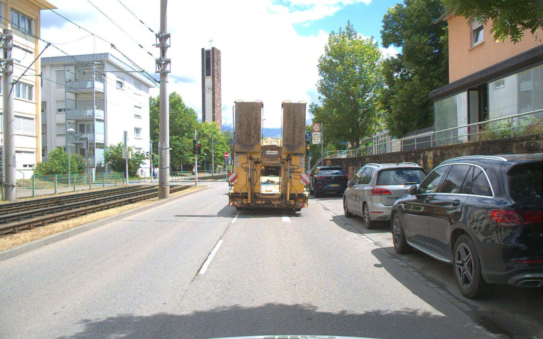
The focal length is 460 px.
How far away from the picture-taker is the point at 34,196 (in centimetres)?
2421

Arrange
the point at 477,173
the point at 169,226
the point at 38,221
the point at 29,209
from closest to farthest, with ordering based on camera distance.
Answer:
the point at 477,173, the point at 169,226, the point at 38,221, the point at 29,209

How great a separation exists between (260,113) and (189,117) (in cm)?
6166

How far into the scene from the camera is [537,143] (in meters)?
8.59

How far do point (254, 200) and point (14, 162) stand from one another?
14.1 meters

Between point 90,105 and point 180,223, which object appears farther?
point 90,105

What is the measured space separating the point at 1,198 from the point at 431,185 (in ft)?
68.1

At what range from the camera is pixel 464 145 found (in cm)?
1164

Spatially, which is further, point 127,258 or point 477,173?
point 127,258

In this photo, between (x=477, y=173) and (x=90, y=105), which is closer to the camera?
(x=477, y=173)

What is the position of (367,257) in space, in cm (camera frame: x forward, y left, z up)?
(785, -157, -149)

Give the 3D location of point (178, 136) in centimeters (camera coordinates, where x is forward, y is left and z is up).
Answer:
(7213, 1534, 452)

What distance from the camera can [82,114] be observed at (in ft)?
170

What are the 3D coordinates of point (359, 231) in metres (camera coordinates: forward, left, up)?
(11.23, -2.06, -1.52)

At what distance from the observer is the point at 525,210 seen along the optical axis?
186 inches

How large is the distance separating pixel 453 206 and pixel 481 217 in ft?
2.31

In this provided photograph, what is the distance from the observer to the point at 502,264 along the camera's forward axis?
4852 mm

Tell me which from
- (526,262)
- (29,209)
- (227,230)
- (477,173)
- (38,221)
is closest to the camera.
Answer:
(526,262)

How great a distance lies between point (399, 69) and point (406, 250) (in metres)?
20.5

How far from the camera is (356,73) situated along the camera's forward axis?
33.2 meters

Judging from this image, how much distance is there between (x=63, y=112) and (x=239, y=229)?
167 feet

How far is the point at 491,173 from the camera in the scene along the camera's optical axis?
550 cm

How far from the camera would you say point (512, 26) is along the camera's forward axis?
5.16 metres
